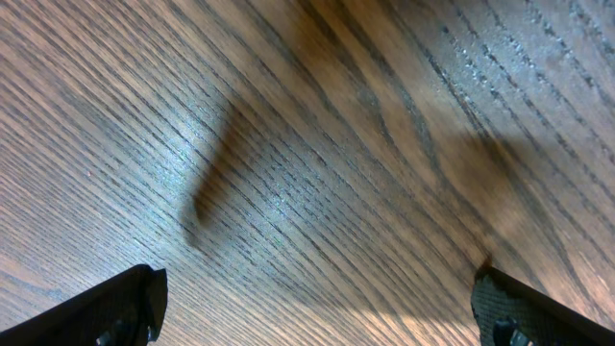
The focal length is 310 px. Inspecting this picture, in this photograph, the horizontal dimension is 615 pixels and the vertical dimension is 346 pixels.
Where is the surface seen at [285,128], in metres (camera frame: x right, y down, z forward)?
(-0.006, -0.012, 0.083)

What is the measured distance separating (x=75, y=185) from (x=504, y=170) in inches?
5.11

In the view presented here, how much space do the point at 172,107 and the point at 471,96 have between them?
0.076 meters

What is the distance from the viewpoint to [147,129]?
8.9cm

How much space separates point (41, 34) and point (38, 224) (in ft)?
0.237

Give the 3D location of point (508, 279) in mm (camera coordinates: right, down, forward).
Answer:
(52, 27, 80)

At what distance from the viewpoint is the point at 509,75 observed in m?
0.068

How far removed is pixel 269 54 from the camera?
74 mm

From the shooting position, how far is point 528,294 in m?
0.072

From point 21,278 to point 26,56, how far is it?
0.103 metres

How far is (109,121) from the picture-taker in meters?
0.089

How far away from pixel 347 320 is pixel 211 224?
6.1 centimetres

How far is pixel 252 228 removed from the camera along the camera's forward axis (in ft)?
0.330

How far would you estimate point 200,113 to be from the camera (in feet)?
0.276

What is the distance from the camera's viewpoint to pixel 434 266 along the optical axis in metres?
0.098

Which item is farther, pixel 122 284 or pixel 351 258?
pixel 351 258

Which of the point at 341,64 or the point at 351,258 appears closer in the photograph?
the point at 341,64

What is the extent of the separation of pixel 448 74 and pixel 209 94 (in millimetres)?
58

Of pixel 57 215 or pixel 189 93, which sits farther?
pixel 57 215

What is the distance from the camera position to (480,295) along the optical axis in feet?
0.295

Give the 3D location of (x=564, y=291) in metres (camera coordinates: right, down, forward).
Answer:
(0.079, 0.036, 0.095)
